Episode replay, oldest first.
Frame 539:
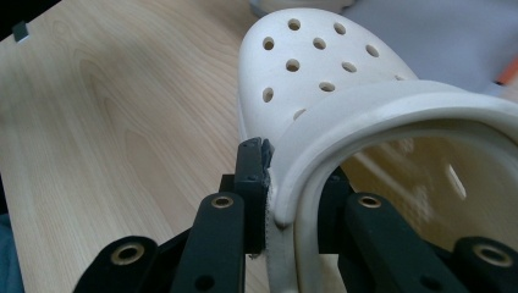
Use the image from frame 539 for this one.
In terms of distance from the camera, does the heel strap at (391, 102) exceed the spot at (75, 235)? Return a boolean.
False
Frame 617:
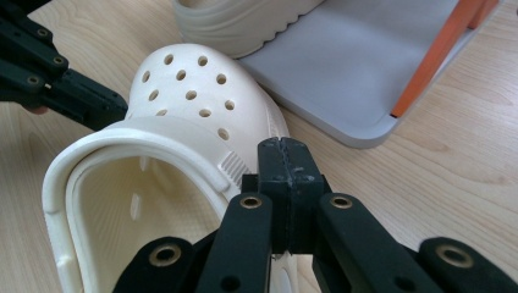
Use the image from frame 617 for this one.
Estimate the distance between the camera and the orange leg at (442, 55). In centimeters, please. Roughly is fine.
The orange leg at (442, 55) appears at a camera distance of 16 centimeters.
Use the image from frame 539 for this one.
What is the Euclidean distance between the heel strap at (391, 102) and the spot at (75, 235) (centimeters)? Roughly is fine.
A string stretched from the heel strap at (391, 102) to the spot at (75, 235) would measure 25 centimeters.
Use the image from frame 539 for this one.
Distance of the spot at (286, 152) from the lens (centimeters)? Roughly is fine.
The depth of the spot at (286, 152) is 8 centimeters.
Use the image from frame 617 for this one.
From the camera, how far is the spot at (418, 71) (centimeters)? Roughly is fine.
Along the camera's viewing axis, the spot at (418, 71) is 16 centimeters out.
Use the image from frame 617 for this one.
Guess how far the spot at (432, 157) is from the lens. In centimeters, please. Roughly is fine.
The distance between the lens and the spot at (432, 157) is 17 centimeters.
